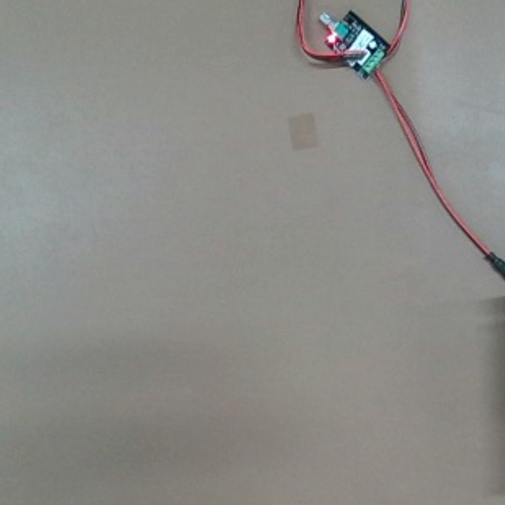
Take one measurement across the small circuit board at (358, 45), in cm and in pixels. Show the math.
Actual span ≈ 6.6 cm
Endpoints: (324, 14), (379, 64)
Apparent span = √((379 − 324)² + (64 − 14)²) = 74 px
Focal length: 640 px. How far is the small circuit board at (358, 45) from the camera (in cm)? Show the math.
Distance = focal length × actual span / apparent span = 640 × 6.6 / 74 = 57.1 cm
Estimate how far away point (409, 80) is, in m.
0.55
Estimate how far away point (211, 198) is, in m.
0.58
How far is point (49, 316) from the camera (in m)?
0.61
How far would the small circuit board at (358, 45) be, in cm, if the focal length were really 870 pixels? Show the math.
Distance = focal length × actual span / apparent span = 870 × 6.6 / 74 = 77.6 cm
